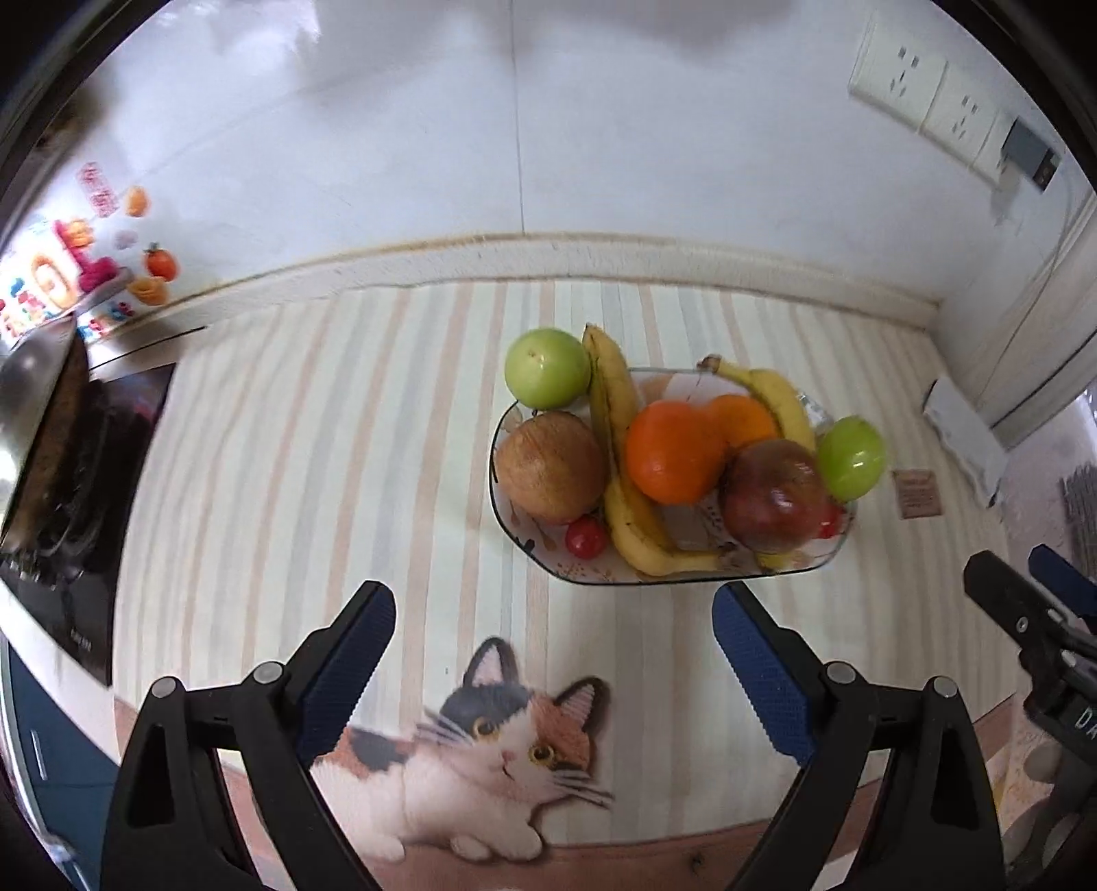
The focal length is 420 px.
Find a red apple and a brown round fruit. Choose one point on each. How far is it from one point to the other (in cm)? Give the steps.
Red apple: pixel (775, 497), depth ≈ 19.4 cm
Brown round fruit: pixel (552, 467), depth ≈ 22.9 cm
Difference across the image ≈ 11.5 cm
Depth difference = 22.9 - 19.4 = 3.5 cm
Straight-line distance = √(difference across the image² + depth difference²) = √(11.5² + 3.5²) = 12.0 cm
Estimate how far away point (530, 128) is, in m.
0.254
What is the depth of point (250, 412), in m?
0.331
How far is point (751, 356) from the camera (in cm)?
35.4
